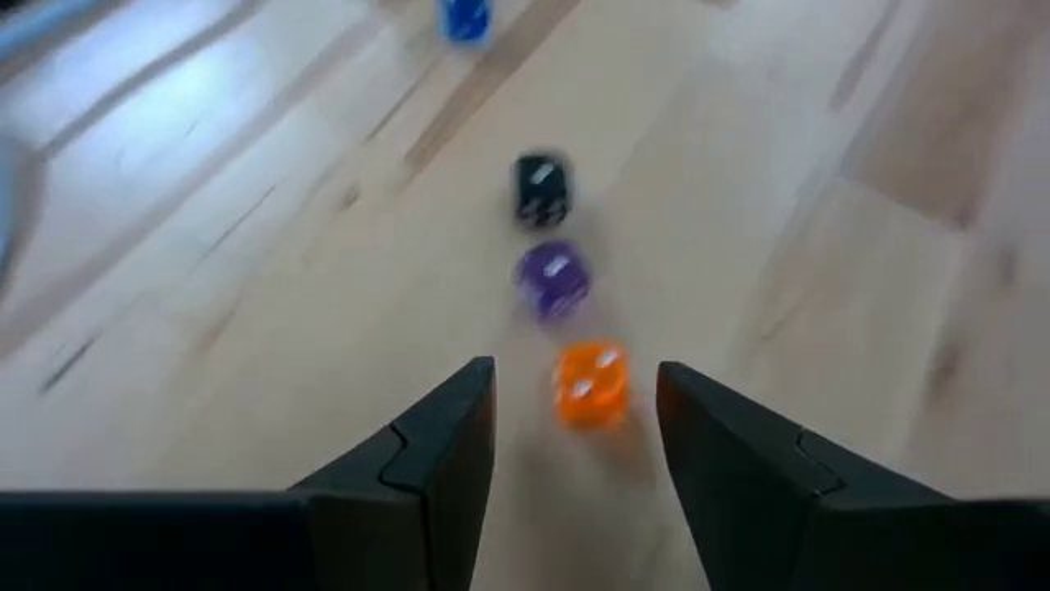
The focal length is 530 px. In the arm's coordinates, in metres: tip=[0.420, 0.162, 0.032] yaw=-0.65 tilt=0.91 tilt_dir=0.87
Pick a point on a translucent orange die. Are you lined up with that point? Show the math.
Translucent orange die: pixel (593, 376)
Going straight down, the gripper lands at: (577, 392)
Offset right in the picture ~ 0.003 m
Offset up in the picture ~ 0.003 m
Picture right, in the arm's axes = (cos(yaw), sin(yaw)) = (cos(-0.65), sin(-0.65)) = (0.796, -0.605)
Picture up, in the arm's axes = (-sin(yaw), cos(yaw)) = (0.605, 0.796)
Move = offset right * picture right + offset up * picture up = 0.003 * (0.796, -0.605) + 0.003 * (0.605, 0.796) = (0.004, 0.001) m
Goal = tip + move = (0.420, 0.162) + (0.004, 0.001) = (0.424, 0.163) m
Distance to move = sqrt(0.004**2 + 0.001**2) = 0.004 m
Lined up (within 0.02 m)? 0.004 < 0.02, so yes
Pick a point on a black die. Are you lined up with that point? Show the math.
Black die: pixel (542, 171)
Going straight down, the gripper lands at: (577, 392)
Offset right in the picture ~ -0.008 m
Offset up in the picture ~ 0.054 m
Picture right, in the arm's axes = (cos(yaw), sin(yaw)) = (cos(-0.65), sin(-0.65)) = (0.796, -0.605)
Picture up, in the arm's axes = (-sin(yaw), cos(yaw)) = (0.605, 0.796)
Move = offset right * picture right + offset up * picture up = -0.008 * (0.796, -0.605) + 0.054 * (0.605, 0.796) = (0.026, 0.048) m
Goal = tip + move = (0.420, 0.162) + (0.026, 0.048) = (0.446, 0.210) m
Distance to move = sqrt(0.026**2 + 0.048**2) = 0.055 m
Lined up (within 0.02 m)? 0.055 >= 0.02, so no
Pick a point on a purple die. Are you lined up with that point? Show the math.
Purple die: pixel (552, 271)
Going straight down, the gripper lands at: (577, 392)
Offset right in the picture ~ -0.006 m
Offset up in the picture ~ 0.027 m
Picture right, in the arm's axes = (cos(yaw), sin(yaw)) = (cos(-0.65), sin(-0.65)) = (0.796, -0.605)
Picture up, in the arm's axes = (-sin(yaw), cos(yaw)) = (0.605, 0.796)
Move = offset right * picture right + offset up * picture up = -0.006 * (0.796, -0.605) + 0.027 * (0.605, 0.796) = (0.012, 0.025) m
Goal = tip + move = (0.420, 0.162) + (0.012, 0.025) = (0.432, 0.187) m
Distance to move = sqrt(0.012**2 + 0.025**2) = 0.028 m
Lined up (within 0.02 m)? 0.028 >= 0.02, so no
